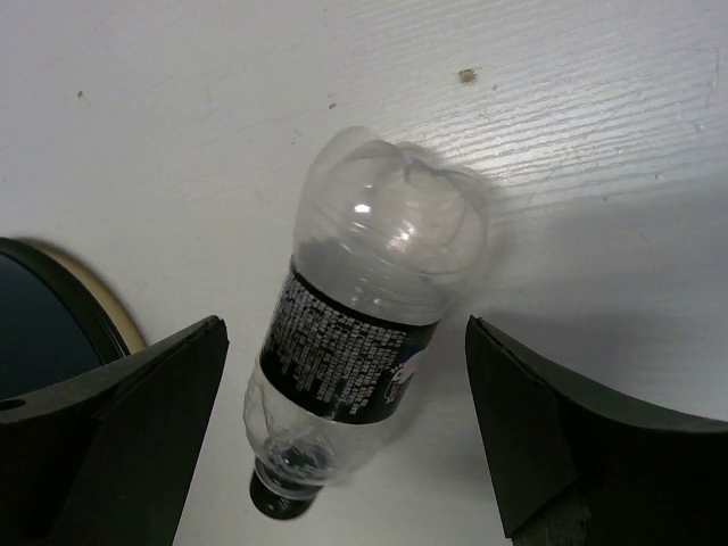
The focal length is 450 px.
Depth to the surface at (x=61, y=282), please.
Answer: approx. 9.3 in
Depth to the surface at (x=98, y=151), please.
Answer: approx. 9.4 in
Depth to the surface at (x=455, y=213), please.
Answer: approx. 4.8 in
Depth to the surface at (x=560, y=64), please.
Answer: approx. 5.8 in
